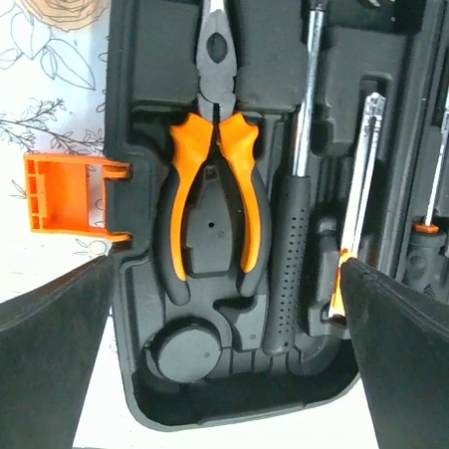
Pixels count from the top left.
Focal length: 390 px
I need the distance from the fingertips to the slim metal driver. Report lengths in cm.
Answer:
about 9.6 centimetres
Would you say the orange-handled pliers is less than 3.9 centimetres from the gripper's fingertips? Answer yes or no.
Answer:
no
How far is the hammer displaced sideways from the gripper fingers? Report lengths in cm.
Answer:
right 3.6 centimetres
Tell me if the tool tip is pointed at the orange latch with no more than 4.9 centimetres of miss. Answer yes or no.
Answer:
no
